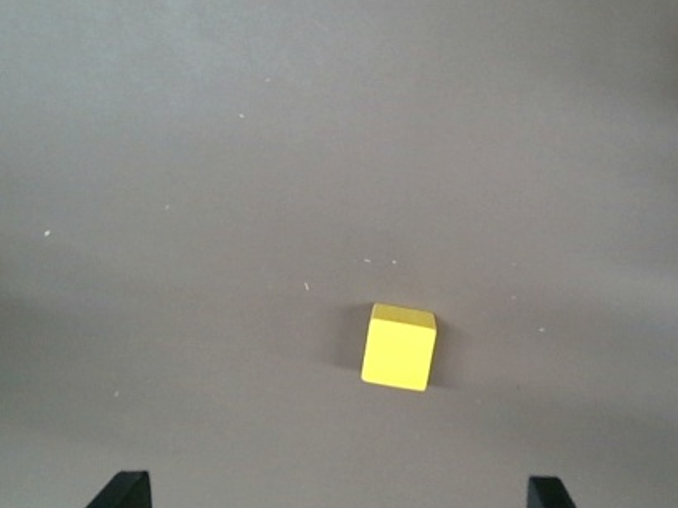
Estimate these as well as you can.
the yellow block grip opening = 0.05 metres
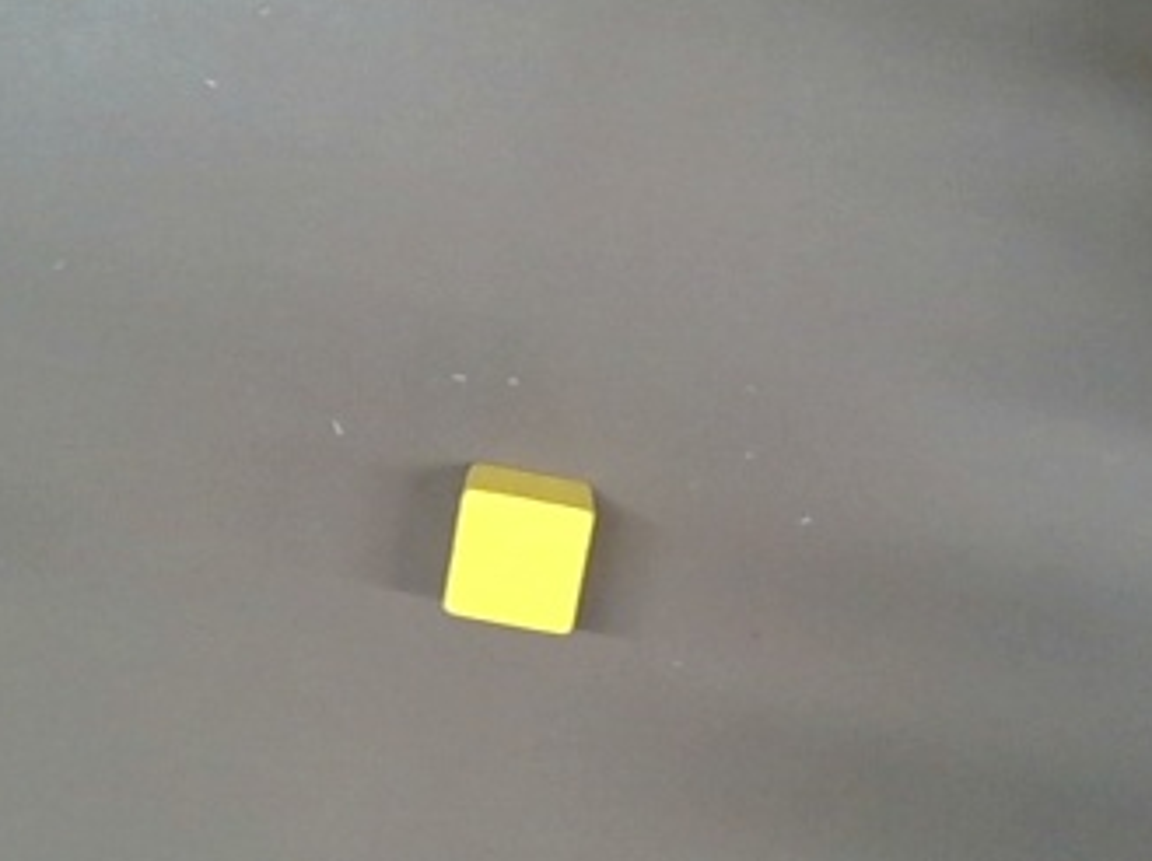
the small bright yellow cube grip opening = 0.05 metres
